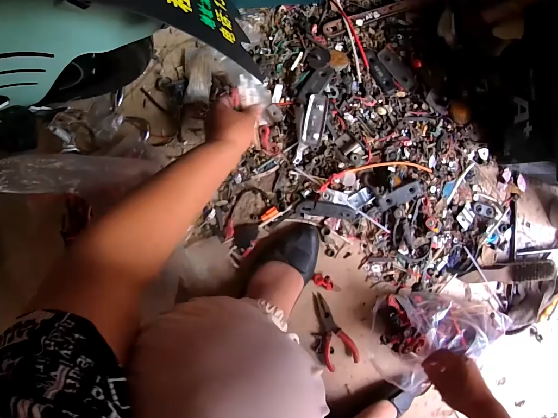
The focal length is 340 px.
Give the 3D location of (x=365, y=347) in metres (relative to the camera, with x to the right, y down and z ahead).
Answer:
(0.165, 0.243, 0.557)

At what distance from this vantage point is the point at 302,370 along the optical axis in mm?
163

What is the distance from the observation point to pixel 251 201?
563mm

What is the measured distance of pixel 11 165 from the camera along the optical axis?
265 mm

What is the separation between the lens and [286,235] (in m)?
0.540

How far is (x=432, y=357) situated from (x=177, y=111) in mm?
589

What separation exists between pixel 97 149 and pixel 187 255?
251mm

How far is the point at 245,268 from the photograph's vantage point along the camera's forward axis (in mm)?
552

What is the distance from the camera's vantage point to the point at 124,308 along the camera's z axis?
0.217 metres

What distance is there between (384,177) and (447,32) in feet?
0.982

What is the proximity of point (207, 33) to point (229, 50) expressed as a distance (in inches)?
1.35

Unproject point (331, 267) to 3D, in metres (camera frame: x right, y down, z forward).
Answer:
(0.091, 0.098, 0.561)

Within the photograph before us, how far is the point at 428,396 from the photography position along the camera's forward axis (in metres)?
0.565

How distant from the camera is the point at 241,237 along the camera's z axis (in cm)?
55.8

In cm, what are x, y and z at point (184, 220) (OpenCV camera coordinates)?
(-9.6, 1.1, 33.3)

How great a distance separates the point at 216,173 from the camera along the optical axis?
37.8 centimetres
